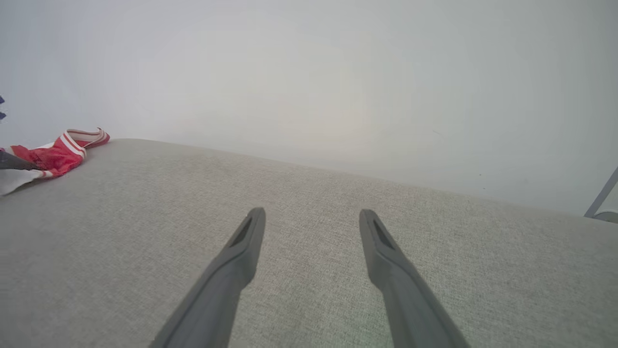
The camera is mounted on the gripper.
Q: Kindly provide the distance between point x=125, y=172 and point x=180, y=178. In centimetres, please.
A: Somewhere around 10.5 centimetres.
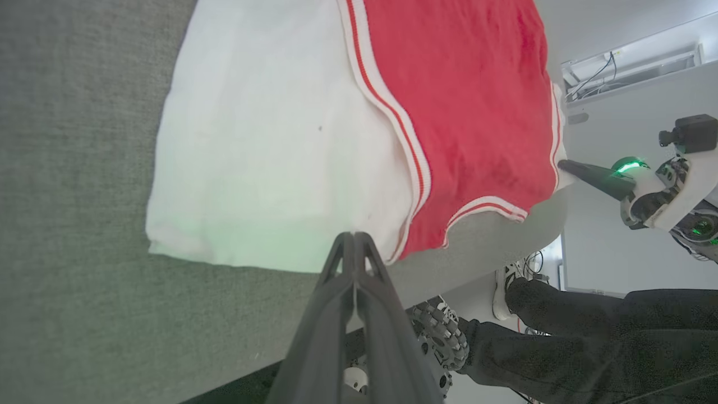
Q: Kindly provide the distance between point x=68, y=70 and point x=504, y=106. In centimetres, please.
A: Somewhere around 29.5 centimetres.
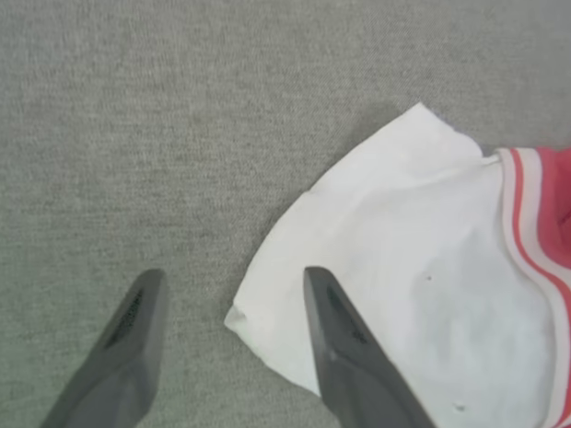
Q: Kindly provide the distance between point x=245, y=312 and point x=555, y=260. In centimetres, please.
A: Somewhere around 12.4 centimetres.
